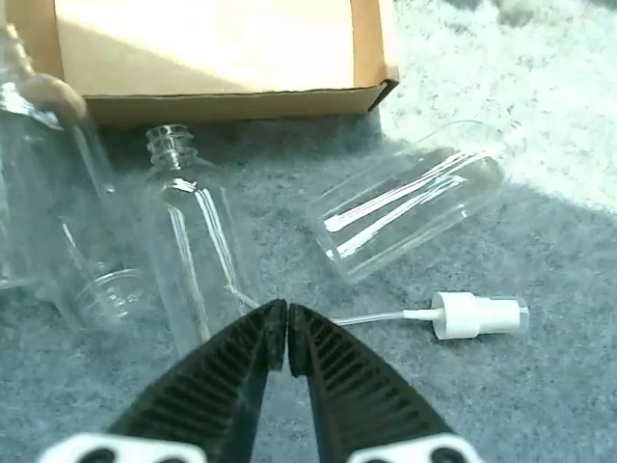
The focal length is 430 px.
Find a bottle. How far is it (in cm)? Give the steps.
Pixel: (202, 259)
Edge pixels: (147, 247), (244, 218)
Size in pixels = sqrt((244 - 147)**2 + (247 - 218)**2) = 101 px
True size ~ 4.7 cm
Depth = focal length * true size / size in pixels = 430 * 4.7 / 101 = 20.0 cm
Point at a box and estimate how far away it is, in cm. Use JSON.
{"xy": [148, 62], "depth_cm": 21.0}
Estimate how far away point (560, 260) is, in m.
0.231
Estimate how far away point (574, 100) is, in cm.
23.8
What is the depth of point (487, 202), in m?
0.228
